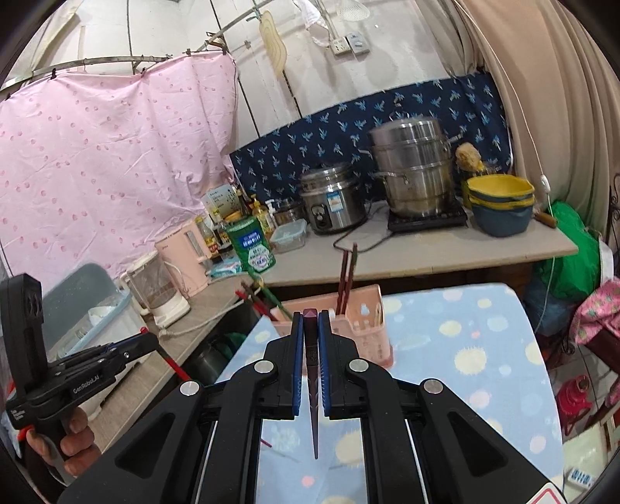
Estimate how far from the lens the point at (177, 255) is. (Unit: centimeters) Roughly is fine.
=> About 76 centimeters.
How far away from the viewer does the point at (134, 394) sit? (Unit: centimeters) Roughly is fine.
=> I'd say 40 centimeters.
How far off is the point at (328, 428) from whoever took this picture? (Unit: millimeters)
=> Depth: 319 millimeters.
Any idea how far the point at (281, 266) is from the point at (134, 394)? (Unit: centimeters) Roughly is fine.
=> About 65 centimeters, straight-line.
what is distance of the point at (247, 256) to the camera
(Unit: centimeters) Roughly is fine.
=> Somewhere near 83 centimeters.
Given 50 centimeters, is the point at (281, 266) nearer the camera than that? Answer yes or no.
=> no
